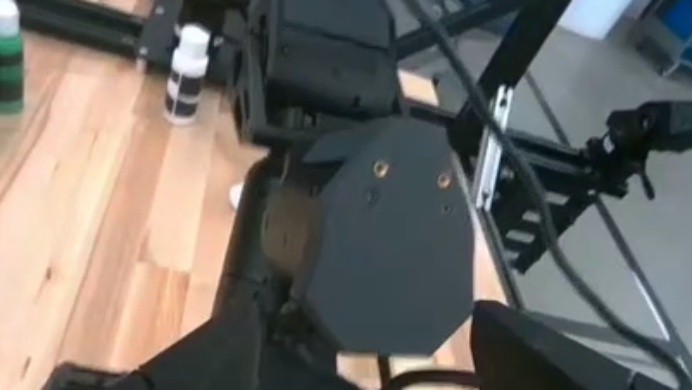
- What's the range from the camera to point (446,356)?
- 49.0 centimetres.
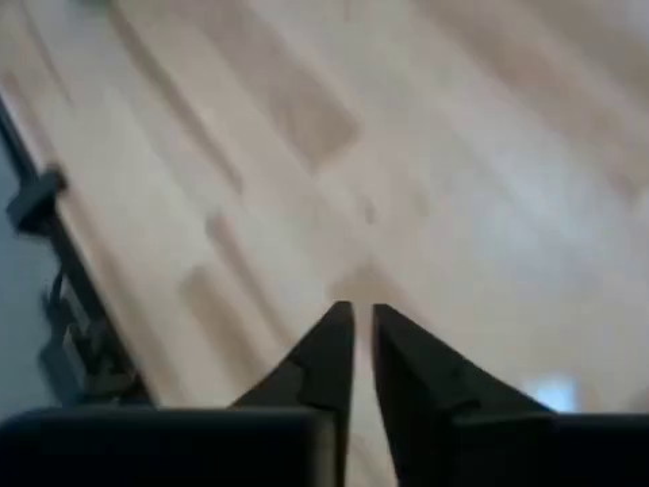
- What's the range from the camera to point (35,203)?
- 36.2 centimetres.
